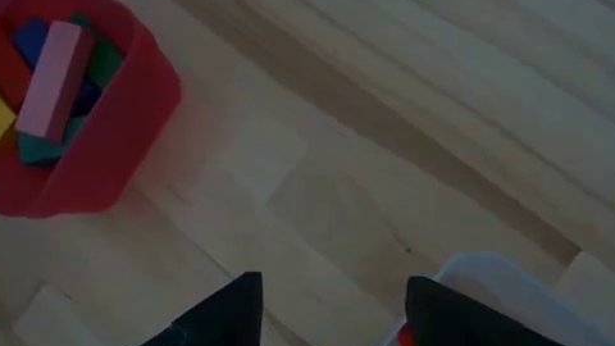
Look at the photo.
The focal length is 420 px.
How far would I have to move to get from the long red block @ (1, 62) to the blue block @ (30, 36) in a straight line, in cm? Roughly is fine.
3 centimetres.
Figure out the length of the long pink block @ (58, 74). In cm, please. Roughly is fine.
7 centimetres.
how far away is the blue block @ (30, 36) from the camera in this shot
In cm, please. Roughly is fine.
28 centimetres.
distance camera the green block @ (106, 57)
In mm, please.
270 millimetres.
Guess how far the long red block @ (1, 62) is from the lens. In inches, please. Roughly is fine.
11 inches.
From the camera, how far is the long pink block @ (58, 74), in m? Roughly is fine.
0.26 metres.
